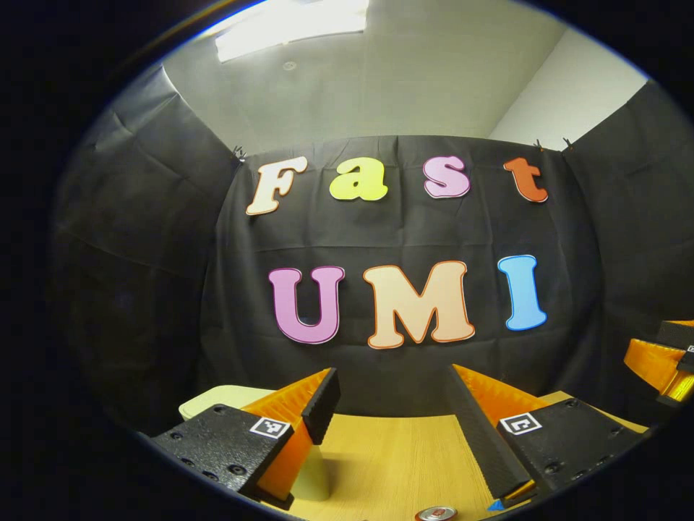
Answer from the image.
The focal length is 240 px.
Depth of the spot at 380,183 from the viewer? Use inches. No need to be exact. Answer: 33 in
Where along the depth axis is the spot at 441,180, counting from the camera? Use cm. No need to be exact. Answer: 78 cm
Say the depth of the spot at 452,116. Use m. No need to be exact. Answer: 1.62 m
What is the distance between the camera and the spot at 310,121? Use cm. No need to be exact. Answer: 182 cm
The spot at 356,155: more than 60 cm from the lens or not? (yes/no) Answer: Yes
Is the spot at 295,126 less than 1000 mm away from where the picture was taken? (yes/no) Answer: No
